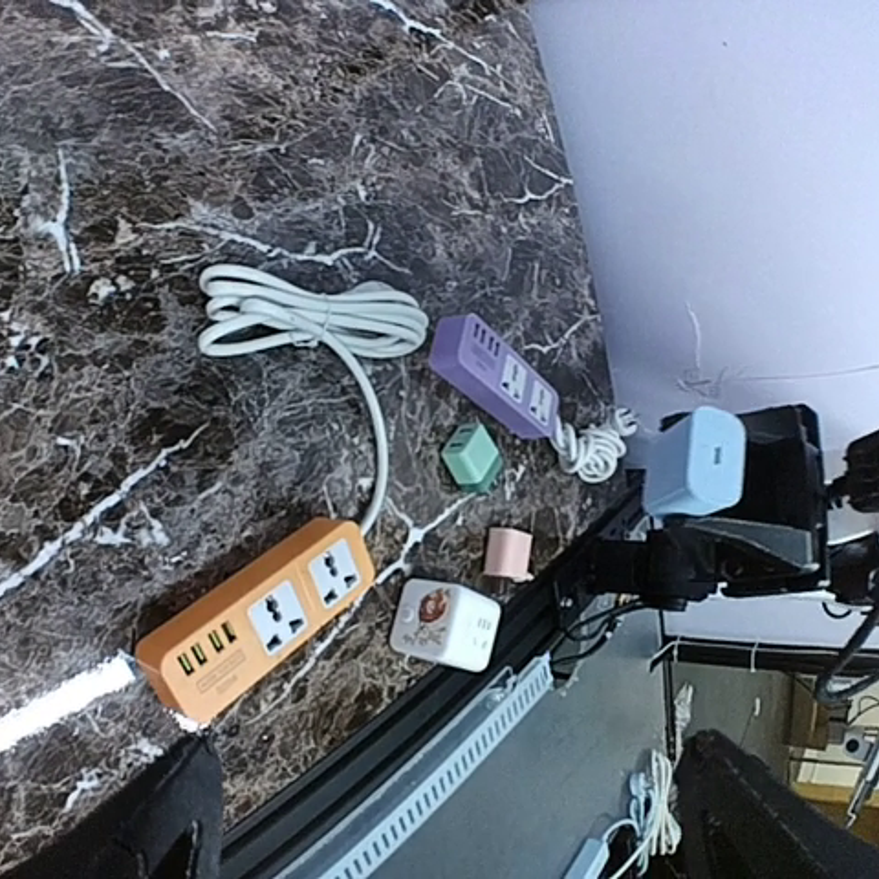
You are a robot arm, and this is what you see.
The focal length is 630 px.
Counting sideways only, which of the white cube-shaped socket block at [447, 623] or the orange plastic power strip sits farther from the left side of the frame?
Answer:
the white cube-shaped socket block
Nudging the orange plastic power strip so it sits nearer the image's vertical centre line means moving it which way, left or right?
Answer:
right
